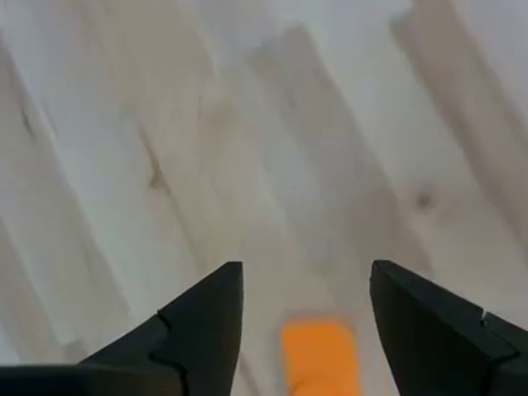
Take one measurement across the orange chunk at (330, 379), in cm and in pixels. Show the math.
True span ≈ 3.1 cm
Edge pixels: (287, 386), (358, 376)
Apparent span = sqrt((358 - 287)^2 + (386 - 376)^2) = 72 px
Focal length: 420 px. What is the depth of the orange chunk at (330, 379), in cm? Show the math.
Distance from the camera = focal length * true span / apparent span = 420 * 3.1 / 72 = 18.1 cm
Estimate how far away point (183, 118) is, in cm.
18.8
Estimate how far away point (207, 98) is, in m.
0.18
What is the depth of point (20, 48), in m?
0.20
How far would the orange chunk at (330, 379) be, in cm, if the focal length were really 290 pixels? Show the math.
Distance from the camera = focal length * true span / apparent span = 290 * 3.1 / 72 = 12.5 cm
